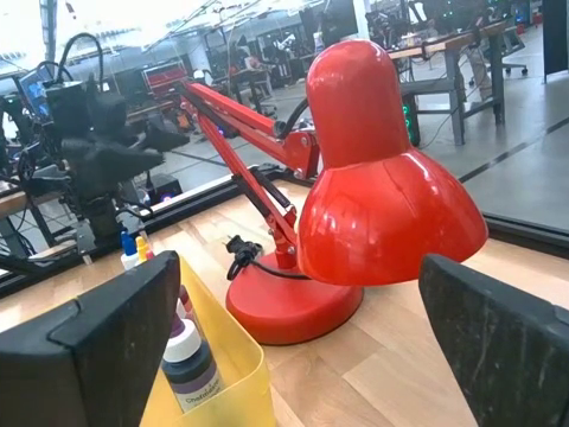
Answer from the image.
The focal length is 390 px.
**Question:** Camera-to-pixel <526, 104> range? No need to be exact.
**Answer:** It's 3.64 metres away.

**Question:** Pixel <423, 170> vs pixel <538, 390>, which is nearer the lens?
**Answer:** I'd say pixel <538, 390>.

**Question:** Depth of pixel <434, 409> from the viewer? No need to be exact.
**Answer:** I'd estimate 0.27 metres.

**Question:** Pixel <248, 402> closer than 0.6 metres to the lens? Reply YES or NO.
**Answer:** YES

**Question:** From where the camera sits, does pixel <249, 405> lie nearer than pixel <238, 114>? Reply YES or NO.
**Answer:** YES

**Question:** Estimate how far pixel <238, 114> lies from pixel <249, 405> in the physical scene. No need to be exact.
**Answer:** 0.27 metres or so.

